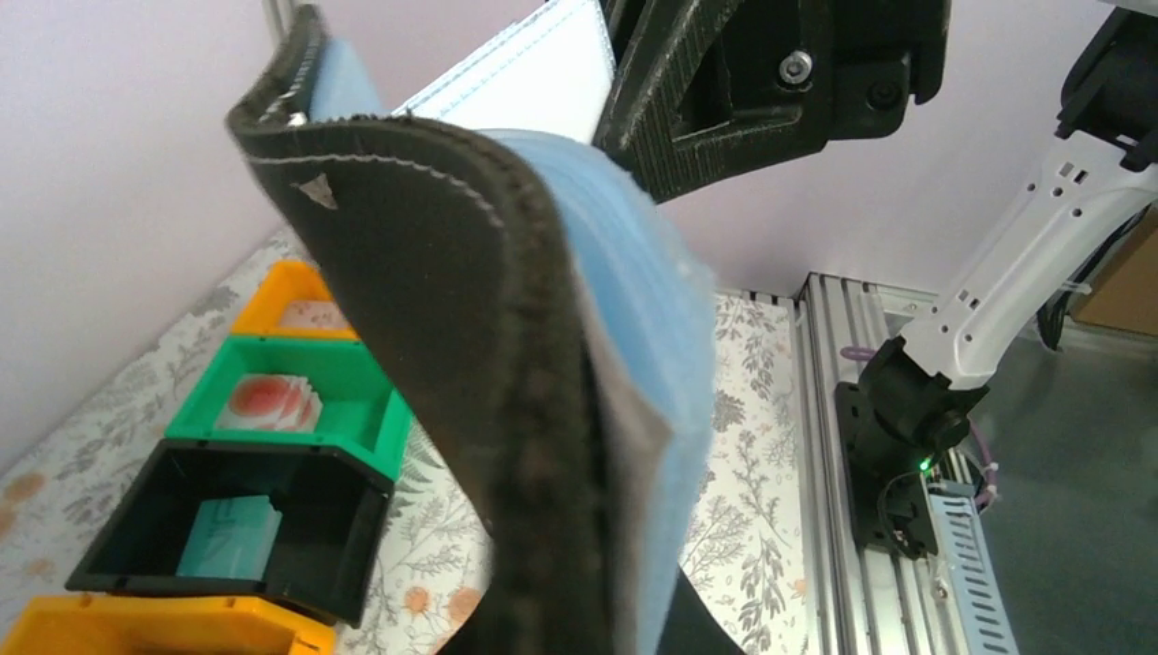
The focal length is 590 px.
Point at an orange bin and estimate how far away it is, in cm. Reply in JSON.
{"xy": [86, 624], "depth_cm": 37.7}
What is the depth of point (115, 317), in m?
0.597
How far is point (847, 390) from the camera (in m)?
0.650
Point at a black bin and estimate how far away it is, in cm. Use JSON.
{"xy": [316, 483], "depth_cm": 48.9}
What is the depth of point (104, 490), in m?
0.514
